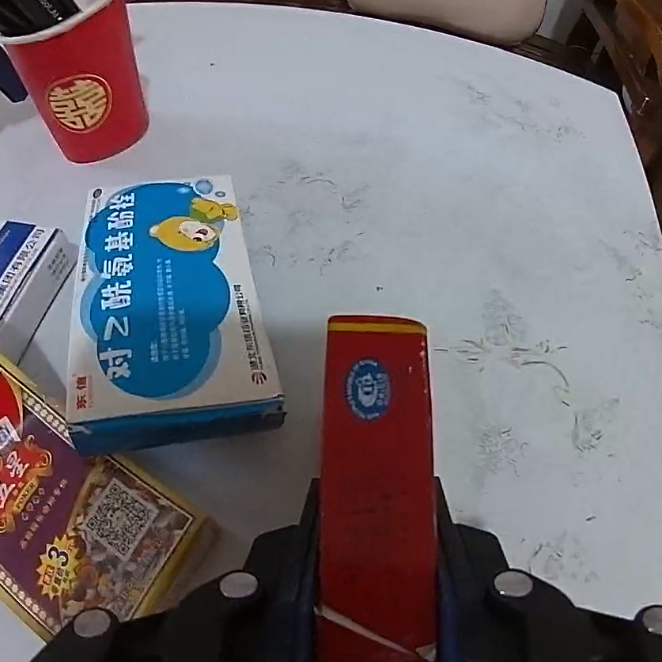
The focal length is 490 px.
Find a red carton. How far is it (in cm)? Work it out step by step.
Location: (378, 485)
Edge pixels: (318, 527), (438, 524)
Span in pixels = √((438 − 318)² + (527 − 524)²) = 120 px
Physical span ≈ 2.2 cm
Distance from the camera = focal length × physical span / span in pixels = 490 × 2.2 / 120 = 9.0 cm
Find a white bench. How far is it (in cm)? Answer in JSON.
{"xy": [457, 184], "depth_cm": 22.1}
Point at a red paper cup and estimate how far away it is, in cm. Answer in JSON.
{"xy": [89, 81], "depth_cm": 15.4}
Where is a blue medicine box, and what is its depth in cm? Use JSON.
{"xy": [172, 311], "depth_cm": 13.3}
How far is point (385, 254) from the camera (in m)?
0.194
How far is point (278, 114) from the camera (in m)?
0.232
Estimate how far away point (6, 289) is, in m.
0.139
